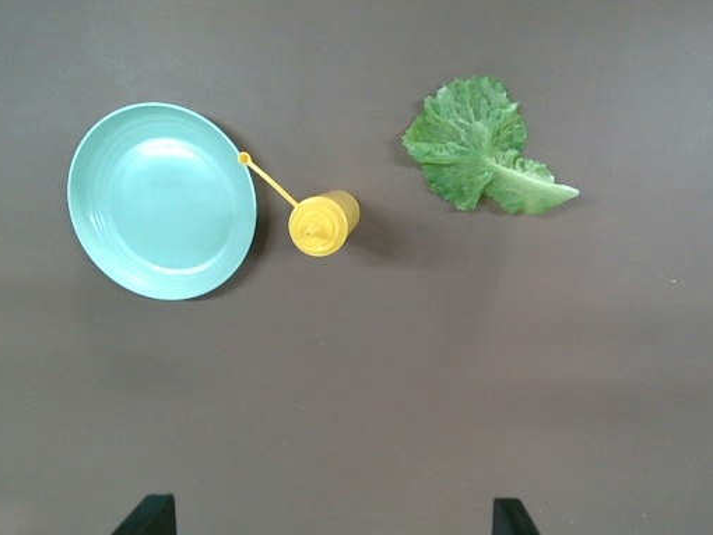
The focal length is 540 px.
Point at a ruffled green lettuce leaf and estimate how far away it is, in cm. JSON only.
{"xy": [484, 165], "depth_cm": 52.7}
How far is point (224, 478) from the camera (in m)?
0.655
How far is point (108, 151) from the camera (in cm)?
55.3
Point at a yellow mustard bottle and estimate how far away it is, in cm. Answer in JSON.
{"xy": [322, 222], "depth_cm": 41.9}
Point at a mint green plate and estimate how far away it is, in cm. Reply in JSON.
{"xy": [162, 201], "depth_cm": 57.0}
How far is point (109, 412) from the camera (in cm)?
64.3
